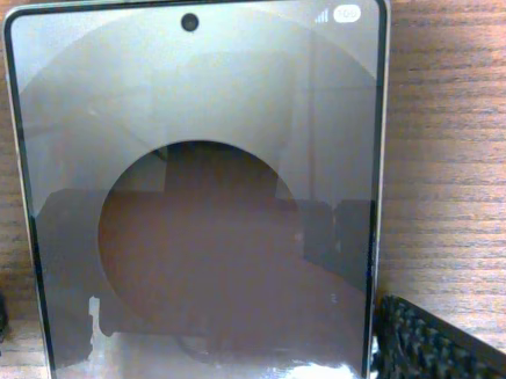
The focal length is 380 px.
forward gap from the gripper tips along the gripper's pointing direction to the phone at [199, 100] ... 8 millimetres
end effector centering move for the phone at [199, 100] ... Right: 1 millimetre, up: 53 millimetres
